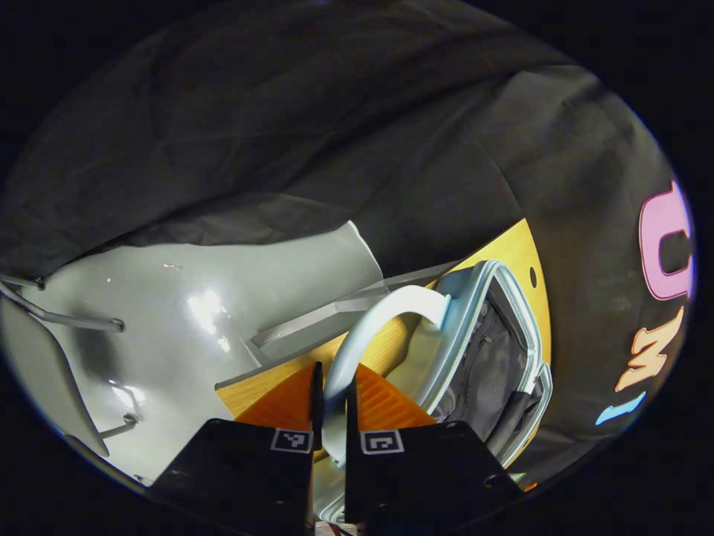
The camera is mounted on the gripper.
Is the gap between the camera and pixel (291, 146) smaller than 29 centimeters? Write 1 for yes and 0 for no. 0
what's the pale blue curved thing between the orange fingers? a handle on a case
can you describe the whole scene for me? it's a fisheye view of a gripper with orange fingers holding the curved handle of a pale blue case that has a dark inside. there's a glossy grey surface with metal rods on the left and a yellowish wood-look panel behind the case. black fabric fills much of the background, with some colorful letters on the right.
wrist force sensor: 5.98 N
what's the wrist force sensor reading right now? the wrist force sensor reads 5.98 N.
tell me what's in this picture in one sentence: a gripper with orange fingers is closed around the curved handle of a pale blue case, with black fabric and a shiny grey surface around it.
The suitcase handle at (376, 313) — depth? (Unit: centimeters) 12.9 centimeters
Depth of pixel (211, 426) from the viewer? (Unit: centimeters) 5.4 centimeters
